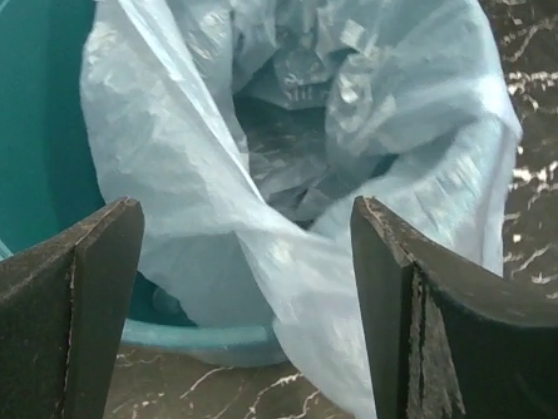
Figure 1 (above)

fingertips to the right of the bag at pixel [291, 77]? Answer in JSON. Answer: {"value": false}
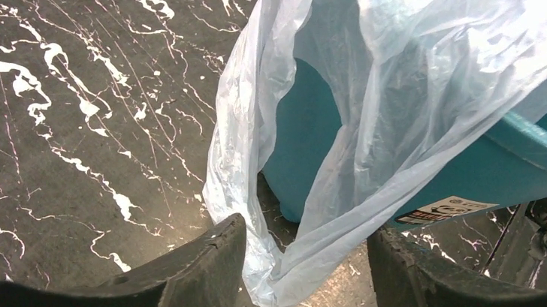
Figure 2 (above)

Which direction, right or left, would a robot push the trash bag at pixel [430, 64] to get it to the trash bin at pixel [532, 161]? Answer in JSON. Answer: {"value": "right"}
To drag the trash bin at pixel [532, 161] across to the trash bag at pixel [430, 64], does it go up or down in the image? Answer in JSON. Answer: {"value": "up"}
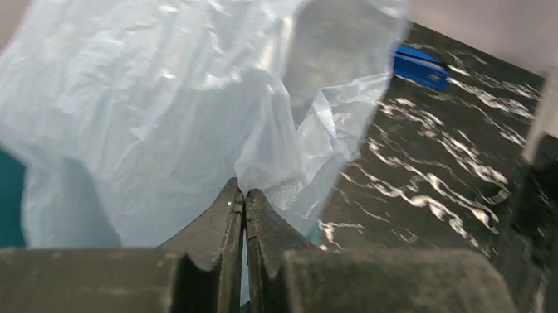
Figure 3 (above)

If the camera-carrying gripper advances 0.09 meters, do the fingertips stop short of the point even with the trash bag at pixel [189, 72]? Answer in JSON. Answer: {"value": false}
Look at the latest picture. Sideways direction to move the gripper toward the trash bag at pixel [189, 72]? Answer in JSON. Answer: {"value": "left"}
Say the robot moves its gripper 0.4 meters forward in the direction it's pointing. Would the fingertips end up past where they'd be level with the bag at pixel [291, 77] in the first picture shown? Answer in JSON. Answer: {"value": true}
